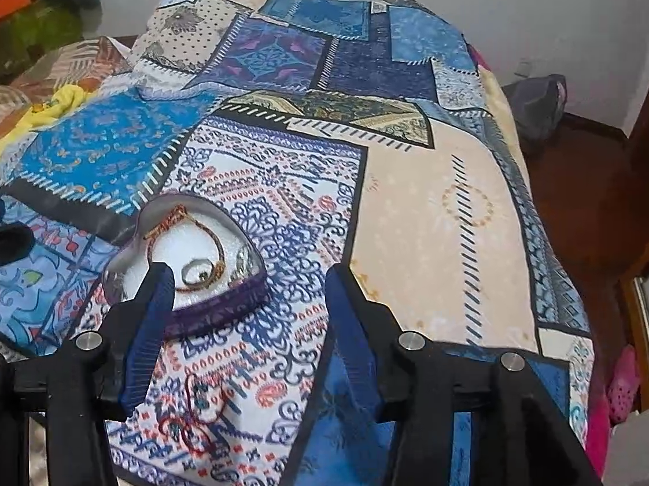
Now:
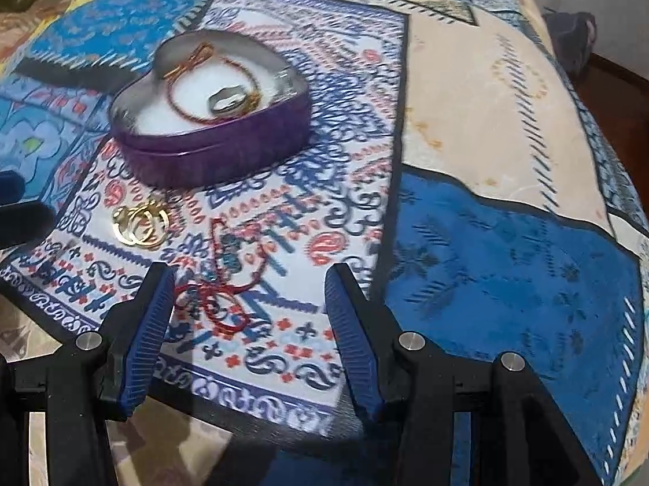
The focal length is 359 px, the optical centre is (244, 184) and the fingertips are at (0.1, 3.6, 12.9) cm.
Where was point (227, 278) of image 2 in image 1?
[197, 414]
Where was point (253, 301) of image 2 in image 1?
[216, 431]
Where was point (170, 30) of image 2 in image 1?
[150, 171]
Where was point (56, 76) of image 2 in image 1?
[48, 207]
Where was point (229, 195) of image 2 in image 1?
[199, 349]
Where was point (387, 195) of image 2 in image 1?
[321, 352]
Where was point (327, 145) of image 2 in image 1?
[278, 304]
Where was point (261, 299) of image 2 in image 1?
[222, 430]
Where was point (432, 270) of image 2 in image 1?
[349, 414]
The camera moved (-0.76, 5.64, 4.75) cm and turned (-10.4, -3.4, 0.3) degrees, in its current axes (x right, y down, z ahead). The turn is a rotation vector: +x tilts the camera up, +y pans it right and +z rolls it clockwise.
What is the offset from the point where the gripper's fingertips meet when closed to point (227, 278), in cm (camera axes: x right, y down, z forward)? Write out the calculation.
In image 1: (197, 414)
Lens distortion: too large to triangulate
Depth by eye ≈ 13.9 cm
Right of the camera = (x − centre x) × depth / focal length = (227 − 244) × 13.9 / 359 = -0.7 cm
Down from the camera = (y − centre y) × depth / focal length = (278 − 184) × 13.9 / 359 = 3.6 cm
Offset = (right, down, depth) − fingertips = (-0.7, 3.6, 13.9) − (0.1, 3.6, 12.9) = (-0.8, 0.0, 1.0) cm
If I closed now, would that point be between the fingertips? maybe
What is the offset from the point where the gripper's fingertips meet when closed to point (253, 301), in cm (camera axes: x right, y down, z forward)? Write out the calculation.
In image 1: (216, 431)
Lens distortion: too large to triangulate
Depth by eye ≈ 12.9 cm
Right of the camera ≈ 0.3 cm
Down from the camera ≈ 4.4 cm
Offset = (right, down, depth) − fingertips = (0.3, 4.4, 12.9) − (0.1, 3.6, 12.9) = (0.2, 0.8, 0.0) cm
If I closed now, would that point be between the fingertips? yes
